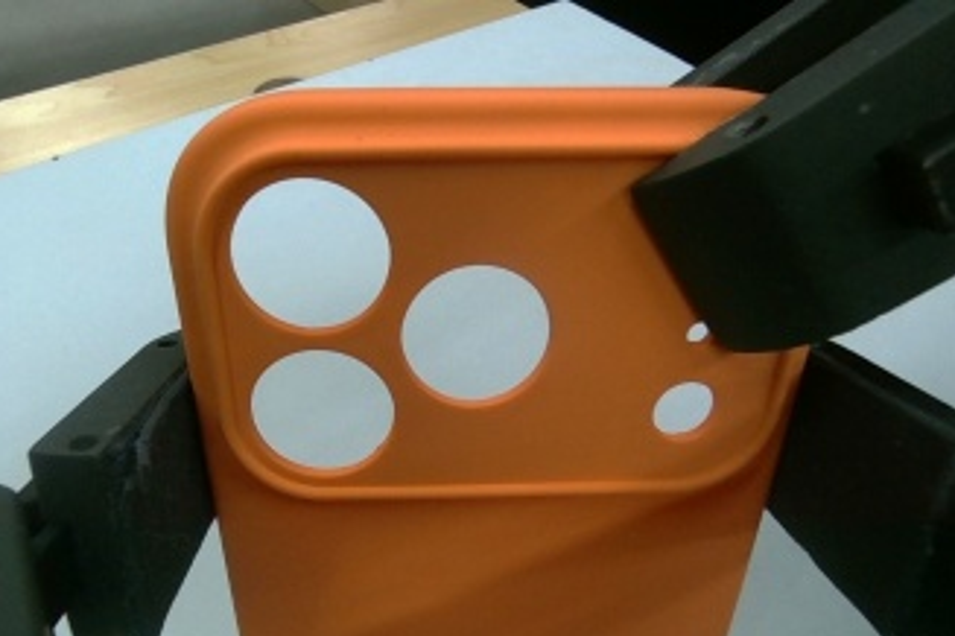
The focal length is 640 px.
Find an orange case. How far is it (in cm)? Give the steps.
Position in the image: (509, 561)
Edge pixels: (201, 397), (791, 392)
Apparent size = √((791 - 201)² + (397 - 392)²) = 590 px
Physical size ≈ 7.0 cm
Distance from the camera = focal length · physical size / apparent size = 640 · 7.0 / 590 = 7.6 cm
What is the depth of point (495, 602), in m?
0.084
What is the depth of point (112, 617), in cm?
6.7
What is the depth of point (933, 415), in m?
0.063
